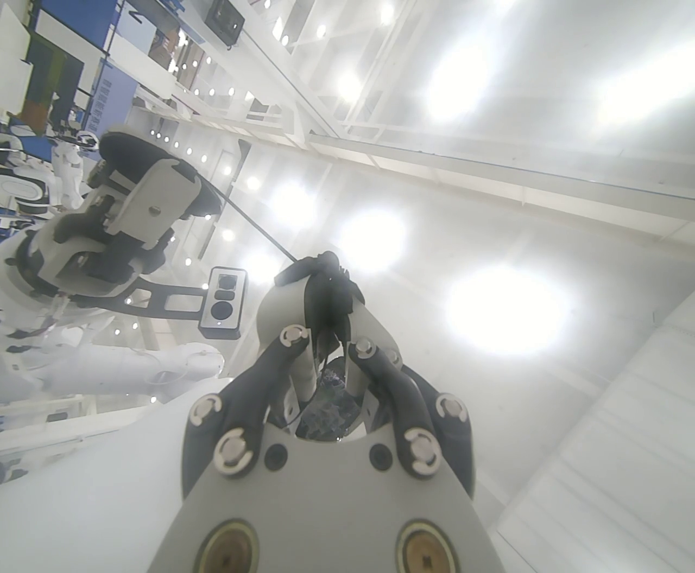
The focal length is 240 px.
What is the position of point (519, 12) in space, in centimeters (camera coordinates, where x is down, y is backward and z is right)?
(-262.9, -233.5, 178.9)

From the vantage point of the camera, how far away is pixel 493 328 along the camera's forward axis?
1765 mm

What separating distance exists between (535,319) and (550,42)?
2.444m

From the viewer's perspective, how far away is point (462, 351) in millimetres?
2088

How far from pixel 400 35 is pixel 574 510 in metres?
4.624

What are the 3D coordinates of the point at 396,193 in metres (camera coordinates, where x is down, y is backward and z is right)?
(-1.057, -2.803, 0.721)

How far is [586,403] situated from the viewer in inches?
61.83

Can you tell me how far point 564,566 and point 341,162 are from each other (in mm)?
3990

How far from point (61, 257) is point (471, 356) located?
2387 mm

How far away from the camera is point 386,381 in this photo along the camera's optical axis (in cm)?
9.0

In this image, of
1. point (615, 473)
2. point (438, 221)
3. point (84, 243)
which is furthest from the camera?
point (438, 221)

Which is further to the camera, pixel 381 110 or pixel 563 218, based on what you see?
pixel 381 110

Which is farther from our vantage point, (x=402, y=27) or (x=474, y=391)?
(x=402, y=27)

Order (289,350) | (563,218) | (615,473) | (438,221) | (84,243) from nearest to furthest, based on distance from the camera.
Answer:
(289,350) < (84,243) < (615,473) < (563,218) < (438,221)

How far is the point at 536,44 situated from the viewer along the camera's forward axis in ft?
7.186

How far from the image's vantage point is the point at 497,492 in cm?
174.7

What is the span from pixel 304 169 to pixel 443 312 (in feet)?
9.793

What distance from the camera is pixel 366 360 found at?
10.2 centimetres

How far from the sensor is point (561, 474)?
1.478m

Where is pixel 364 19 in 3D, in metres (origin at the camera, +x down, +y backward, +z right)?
(-3.689, -3.368, 0.412)

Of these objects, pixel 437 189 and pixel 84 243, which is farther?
pixel 437 189

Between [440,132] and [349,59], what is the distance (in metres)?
2.054

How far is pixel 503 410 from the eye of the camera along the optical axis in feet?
6.090
